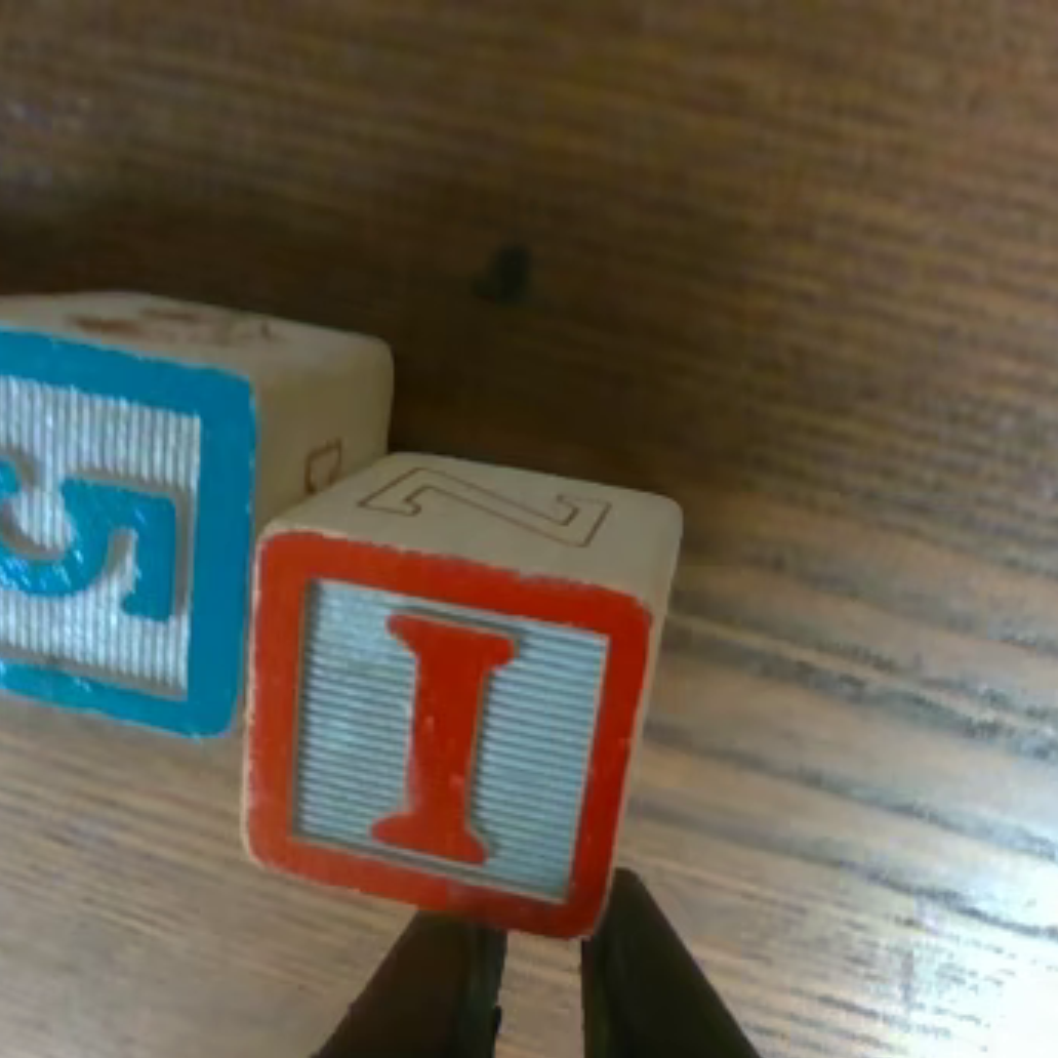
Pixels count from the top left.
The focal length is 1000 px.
**Question:** From this photo, how wide is the pale wooden block located at column 465, row 579, in centimeters? Reply in plain English.
**Answer:** Something like 2.9 cm.

**Question:** Can you tell how far the blue-marked cube located at column 124, row 419 is from the camera, in centimeters? Reply in plain English.
**Answer:** Somewhere near 7.2 cm.

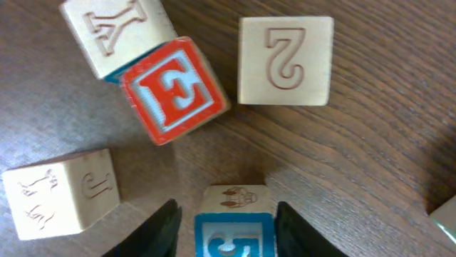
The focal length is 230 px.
**Question:** From this photo, how wide is the red-marked block located at column 173, row 91, in centimeters? Reply in plain English.
**Answer:** Something like 3.1 cm.

**Question:** Can you tell how far the pale wooden block located at column 286, row 43 is from the camera, in centimeters? Reply in plain English.
**Answer:** Somewhere near 7.7 cm.

